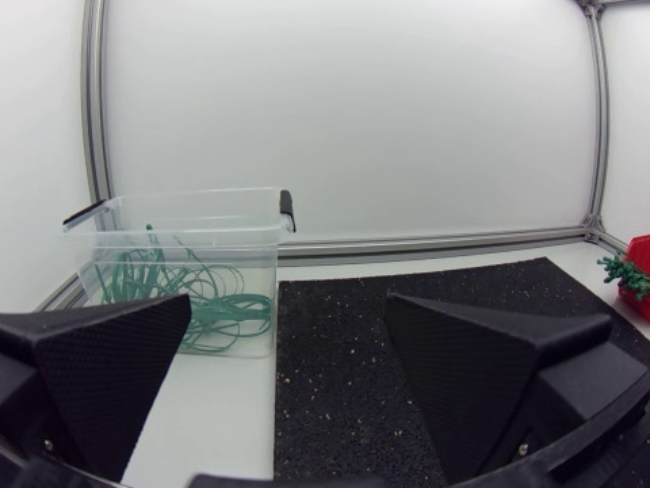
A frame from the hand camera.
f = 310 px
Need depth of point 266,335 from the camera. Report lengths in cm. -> ~34.3 centimetres
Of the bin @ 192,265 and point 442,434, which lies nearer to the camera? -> Point 442,434
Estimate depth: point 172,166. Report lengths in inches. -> ~21.4 inches
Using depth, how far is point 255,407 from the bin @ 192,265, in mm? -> ~163 millimetres
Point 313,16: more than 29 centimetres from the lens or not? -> Yes
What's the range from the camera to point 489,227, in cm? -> ~68.8 centimetres
